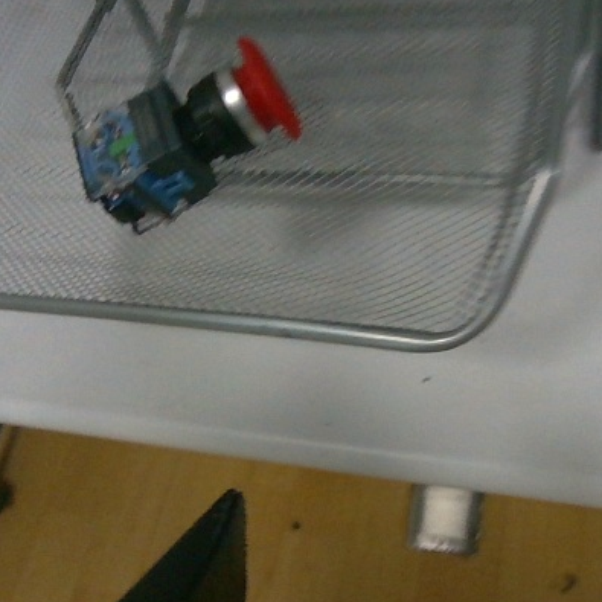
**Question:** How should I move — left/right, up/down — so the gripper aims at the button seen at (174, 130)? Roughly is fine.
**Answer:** left by 8 cm / up by 3 cm

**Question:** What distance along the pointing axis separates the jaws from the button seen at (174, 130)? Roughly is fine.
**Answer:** about 15 cm

